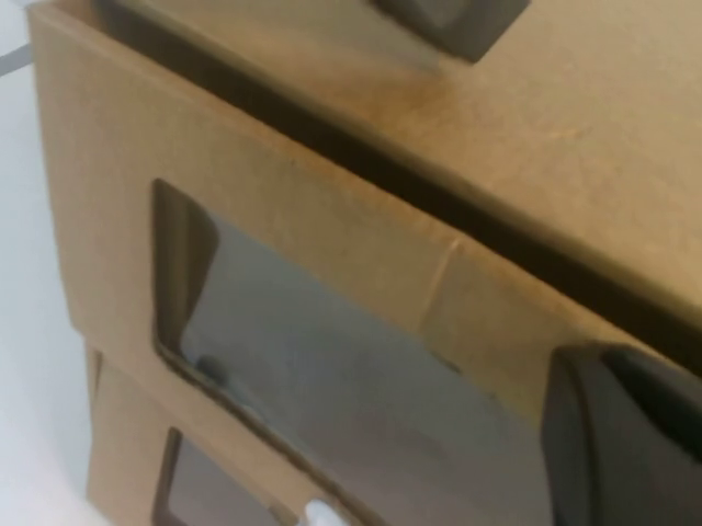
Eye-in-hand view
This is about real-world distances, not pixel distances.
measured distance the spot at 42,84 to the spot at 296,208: 9.6 centimeters.
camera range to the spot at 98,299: 24.8 centimeters.
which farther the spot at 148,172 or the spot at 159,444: The spot at 159,444.
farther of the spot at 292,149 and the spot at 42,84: The spot at 42,84.
